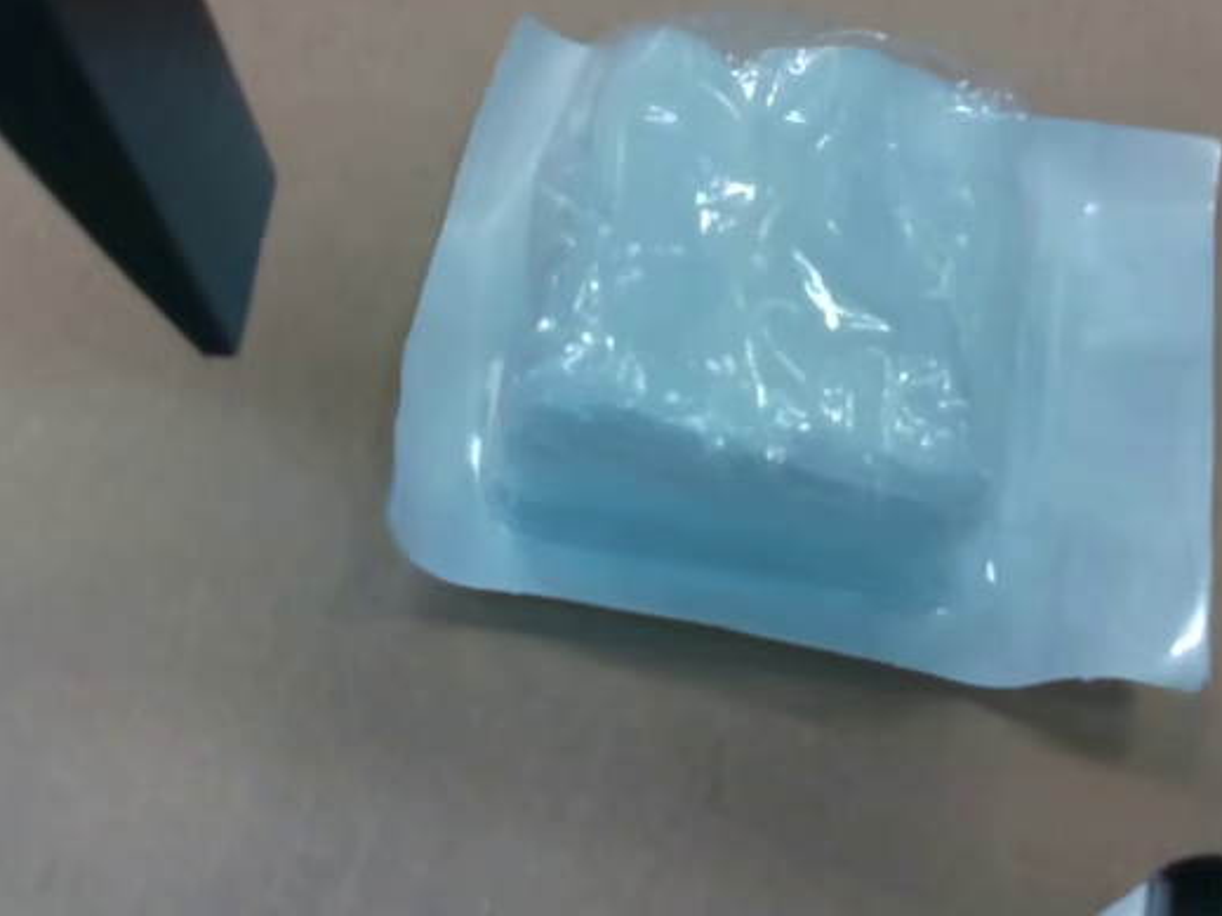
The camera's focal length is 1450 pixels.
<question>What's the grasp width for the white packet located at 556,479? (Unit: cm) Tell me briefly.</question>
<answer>Best guess: 6.1 cm.</answer>
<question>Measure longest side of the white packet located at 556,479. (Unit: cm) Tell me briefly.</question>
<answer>About 8.8 cm, I think.</answer>
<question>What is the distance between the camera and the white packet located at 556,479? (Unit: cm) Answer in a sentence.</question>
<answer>That's 14.0 cm.</answer>
